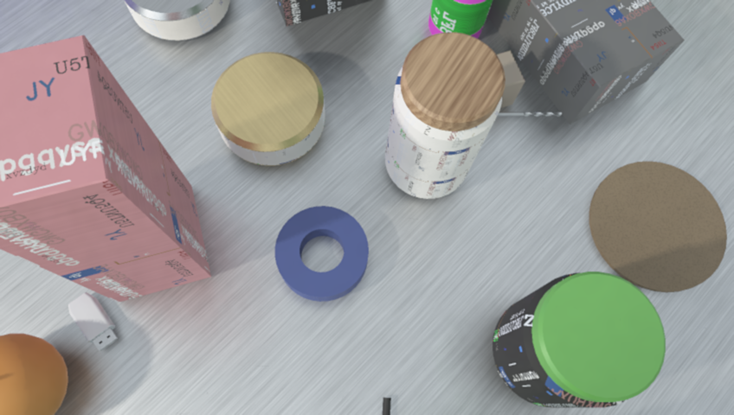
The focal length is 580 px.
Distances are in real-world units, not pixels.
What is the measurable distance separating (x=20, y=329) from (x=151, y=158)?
0.18 meters

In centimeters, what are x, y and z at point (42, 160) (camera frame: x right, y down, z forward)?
(-13.6, -2.0, 24.6)

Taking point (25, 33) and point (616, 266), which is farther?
point (25, 33)

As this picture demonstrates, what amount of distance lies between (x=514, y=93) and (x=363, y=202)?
0.484 feet

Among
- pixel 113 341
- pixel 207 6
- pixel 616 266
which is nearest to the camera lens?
pixel 113 341

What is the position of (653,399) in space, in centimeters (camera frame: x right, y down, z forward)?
(20.2, 13.5, 41.1)

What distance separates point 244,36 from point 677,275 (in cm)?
39.3

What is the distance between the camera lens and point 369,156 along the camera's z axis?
46.4 centimetres

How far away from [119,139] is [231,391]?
0.672ft

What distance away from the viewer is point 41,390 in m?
0.36

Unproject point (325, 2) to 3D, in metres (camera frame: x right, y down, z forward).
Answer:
(-0.034, -0.172, 0.490)

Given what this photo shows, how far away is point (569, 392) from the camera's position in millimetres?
321

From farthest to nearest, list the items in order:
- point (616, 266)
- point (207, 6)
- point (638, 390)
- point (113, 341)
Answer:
point (207, 6) > point (616, 266) > point (113, 341) > point (638, 390)

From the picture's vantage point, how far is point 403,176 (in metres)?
0.43

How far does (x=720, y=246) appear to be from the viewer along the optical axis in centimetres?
44.5

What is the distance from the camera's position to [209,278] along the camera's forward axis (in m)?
0.43

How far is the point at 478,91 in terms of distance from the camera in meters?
0.34

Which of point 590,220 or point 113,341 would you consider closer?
point 113,341

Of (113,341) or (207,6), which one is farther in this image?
(207,6)

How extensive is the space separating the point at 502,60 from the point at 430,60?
5.09 inches

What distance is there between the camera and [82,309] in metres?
0.41

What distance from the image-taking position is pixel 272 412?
401mm

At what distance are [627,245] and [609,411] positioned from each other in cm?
12.2
